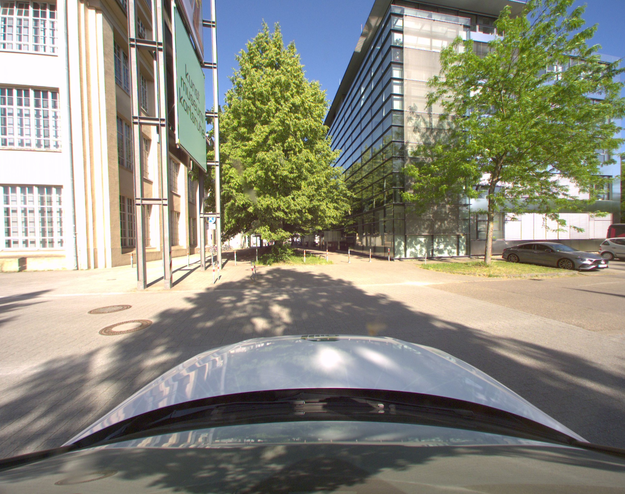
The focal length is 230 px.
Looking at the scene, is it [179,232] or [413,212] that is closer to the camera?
[413,212]

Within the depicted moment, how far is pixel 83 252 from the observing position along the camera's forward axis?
12.9 meters

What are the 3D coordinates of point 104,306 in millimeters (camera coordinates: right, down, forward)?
(-5360, 1525, 5890)

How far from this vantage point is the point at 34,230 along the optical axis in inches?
529

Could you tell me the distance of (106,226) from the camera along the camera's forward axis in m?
13.8

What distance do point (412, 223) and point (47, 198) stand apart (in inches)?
876

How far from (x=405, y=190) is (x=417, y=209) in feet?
9.74

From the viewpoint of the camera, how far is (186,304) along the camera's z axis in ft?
20.2

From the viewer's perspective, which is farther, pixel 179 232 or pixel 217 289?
pixel 179 232

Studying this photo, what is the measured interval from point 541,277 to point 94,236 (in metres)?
23.4

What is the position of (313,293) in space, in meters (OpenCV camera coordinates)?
(-0.11, 1.53, 7.57)

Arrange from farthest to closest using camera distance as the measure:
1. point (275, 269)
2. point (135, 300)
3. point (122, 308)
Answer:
1. point (275, 269)
2. point (135, 300)
3. point (122, 308)

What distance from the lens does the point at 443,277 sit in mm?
10670

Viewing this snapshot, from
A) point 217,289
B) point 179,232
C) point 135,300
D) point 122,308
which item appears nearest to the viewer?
point 122,308

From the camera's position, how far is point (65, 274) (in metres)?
11.6

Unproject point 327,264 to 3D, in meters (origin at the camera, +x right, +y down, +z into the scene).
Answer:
(0.70, 1.22, 15.08)

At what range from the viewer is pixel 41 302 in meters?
6.31

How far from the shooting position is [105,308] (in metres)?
5.71

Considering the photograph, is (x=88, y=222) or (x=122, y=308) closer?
(x=122, y=308)

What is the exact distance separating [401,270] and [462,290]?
4.54 m

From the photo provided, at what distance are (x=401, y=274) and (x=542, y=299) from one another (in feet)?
17.4

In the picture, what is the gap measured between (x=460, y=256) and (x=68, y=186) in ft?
82.5

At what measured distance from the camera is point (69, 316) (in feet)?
16.7
